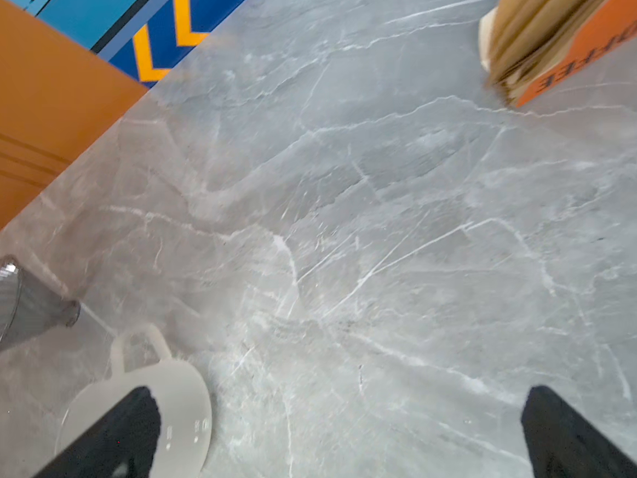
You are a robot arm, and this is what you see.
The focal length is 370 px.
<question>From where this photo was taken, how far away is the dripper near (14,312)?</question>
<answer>0.424 m.</answer>
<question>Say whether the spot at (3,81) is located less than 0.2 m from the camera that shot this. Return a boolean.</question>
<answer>False</answer>
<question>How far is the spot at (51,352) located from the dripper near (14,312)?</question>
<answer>0.119 m.</answer>
